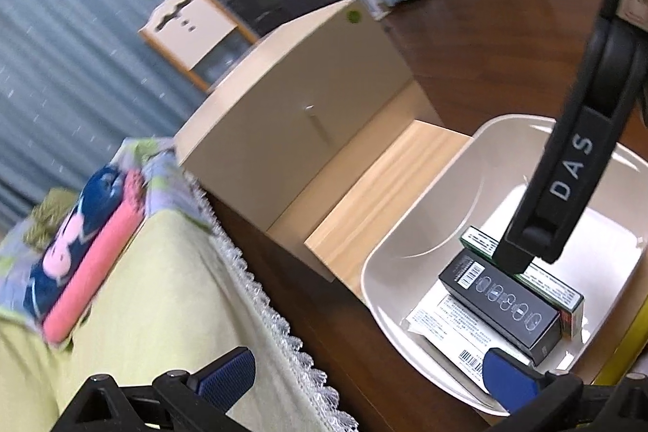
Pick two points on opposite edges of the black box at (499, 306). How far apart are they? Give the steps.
True size ≈ 4.8 cm
Edges: (486, 323), (519, 283)
Size in the image = sqrt((519 - 486)^2 + (323 - 283)^2) = 52 px
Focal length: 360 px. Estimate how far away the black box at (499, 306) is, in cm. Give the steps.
Depth = focal length * true size / size in the image = 360 * 4.8 / 52 = 33.2 cm
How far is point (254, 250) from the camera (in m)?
1.17
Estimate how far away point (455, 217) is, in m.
0.43
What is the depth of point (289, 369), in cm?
55.4
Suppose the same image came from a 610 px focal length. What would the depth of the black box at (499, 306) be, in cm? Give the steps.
Depth = focal length * true size / size in the image = 610 * 4.8 / 52 = 56.3 cm
